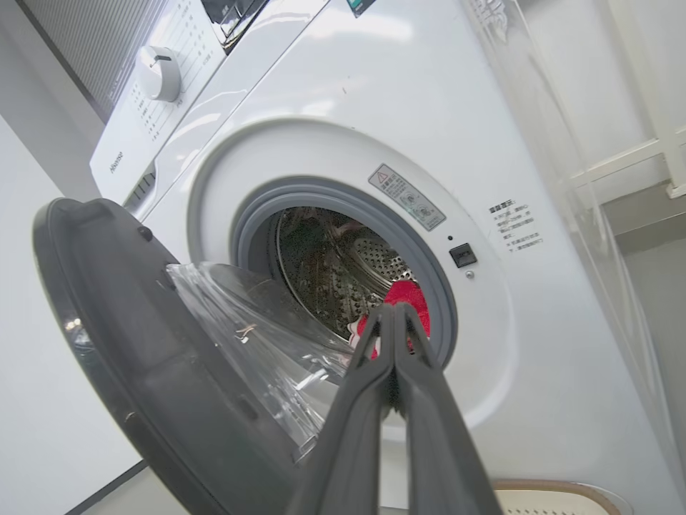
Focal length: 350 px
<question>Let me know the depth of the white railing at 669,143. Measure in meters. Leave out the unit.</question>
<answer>0.794</answer>
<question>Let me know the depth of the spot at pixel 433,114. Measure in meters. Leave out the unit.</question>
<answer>0.278</answer>
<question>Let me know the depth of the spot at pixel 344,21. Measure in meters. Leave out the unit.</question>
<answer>0.279</answer>
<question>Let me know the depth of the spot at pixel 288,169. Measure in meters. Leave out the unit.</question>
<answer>0.395</answer>
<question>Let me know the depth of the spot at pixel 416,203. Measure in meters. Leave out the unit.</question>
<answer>0.342</answer>
